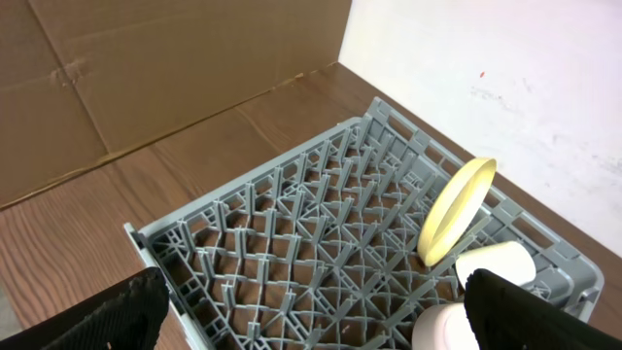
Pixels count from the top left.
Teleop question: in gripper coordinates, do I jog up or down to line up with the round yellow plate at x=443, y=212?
down
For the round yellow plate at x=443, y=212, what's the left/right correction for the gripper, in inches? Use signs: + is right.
6.5
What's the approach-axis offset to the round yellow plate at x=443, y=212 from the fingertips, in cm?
26.9
